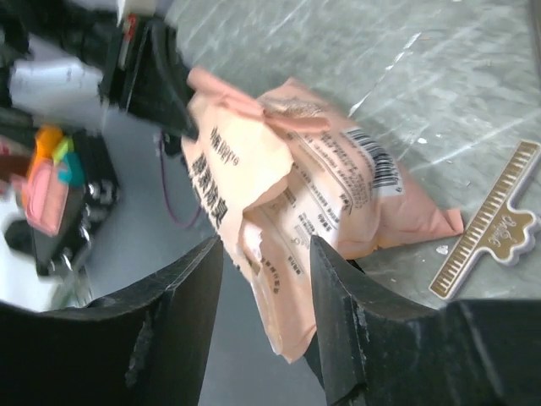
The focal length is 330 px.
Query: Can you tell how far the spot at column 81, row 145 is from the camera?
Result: 69.6 centimeters
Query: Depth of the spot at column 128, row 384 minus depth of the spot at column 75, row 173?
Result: -58.3 centimeters
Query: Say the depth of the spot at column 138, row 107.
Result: 35.8 centimeters
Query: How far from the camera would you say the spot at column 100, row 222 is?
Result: 68.2 centimeters
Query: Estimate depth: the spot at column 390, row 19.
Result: 35.9 centimeters
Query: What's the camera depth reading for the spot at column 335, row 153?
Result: 26.8 centimeters
